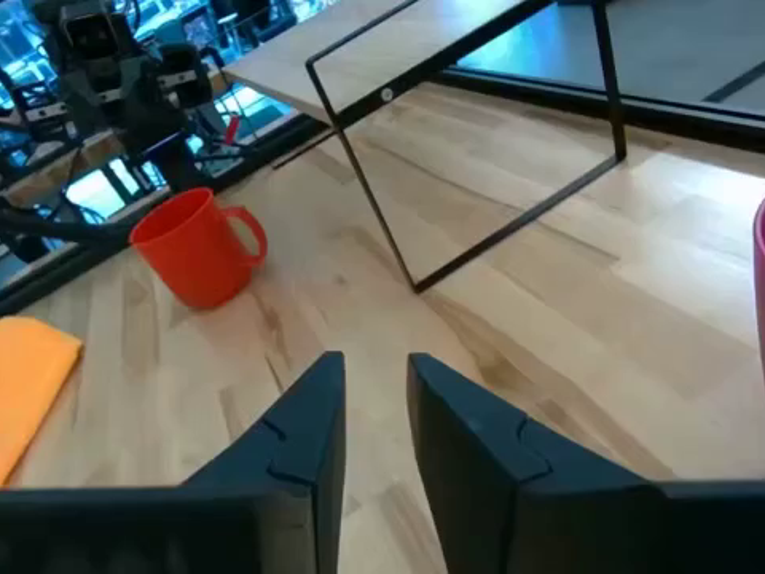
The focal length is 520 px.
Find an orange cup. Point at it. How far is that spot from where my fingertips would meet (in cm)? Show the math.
Where the fingertips would meet: at (389, 373), depth ≈ 10.9 cm
Orange cup: at (184, 238), depth ≈ 45.4 cm
Forward = object depth - fingertip depth = 45.4 - 10.9 = 34.5 cm
Right of the fingertips ≈ -14.6 cm
Down from the fingertips ≈ -5.9 cm
Distance = √(forward² + right² + down²) = √(34.5² + (-14.6)² + (-5.9)²) = 37.9 cm
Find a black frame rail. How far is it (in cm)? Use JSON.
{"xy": [357, 112], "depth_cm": 31.5}
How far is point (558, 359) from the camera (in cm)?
29.2
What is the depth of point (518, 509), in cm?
6.0
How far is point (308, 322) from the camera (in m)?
0.420
